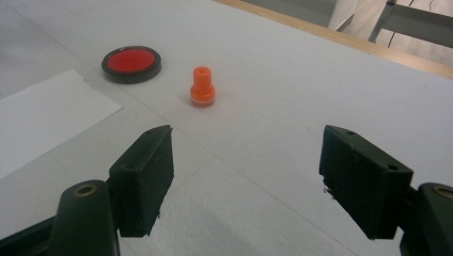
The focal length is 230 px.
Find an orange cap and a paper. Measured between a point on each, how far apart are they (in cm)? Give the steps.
Orange cap: pixel (202, 90), depth ≈ 23.3 cm
Paper: pixel (47, 113), depth ≈ 22.8 cm
Difference across the image ≈ 15.5 cm
Depth difference = 23.3 - 22.8 = 0.5 cm
Distance = sqrt(difference across the image^2 + depth difference^2) = sqrt(15.5^2 + 0.5^2) = 15.5 cm
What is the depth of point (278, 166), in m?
0.196
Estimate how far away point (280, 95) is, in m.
0.265
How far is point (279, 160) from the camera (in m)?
0.201
